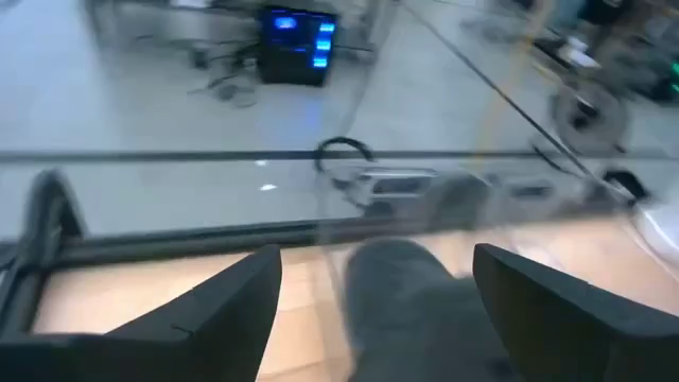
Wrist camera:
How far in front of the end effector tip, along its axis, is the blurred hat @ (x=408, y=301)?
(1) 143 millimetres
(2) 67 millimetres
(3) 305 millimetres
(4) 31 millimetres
(1) 143 millimetres
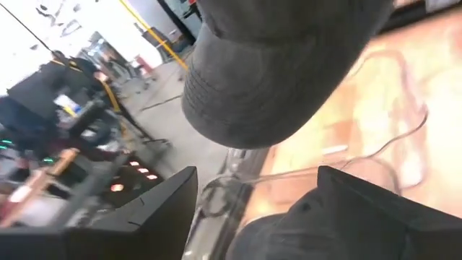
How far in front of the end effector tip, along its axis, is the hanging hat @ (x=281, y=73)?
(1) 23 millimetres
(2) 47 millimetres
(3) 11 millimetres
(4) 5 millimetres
(2) 47 millimetres
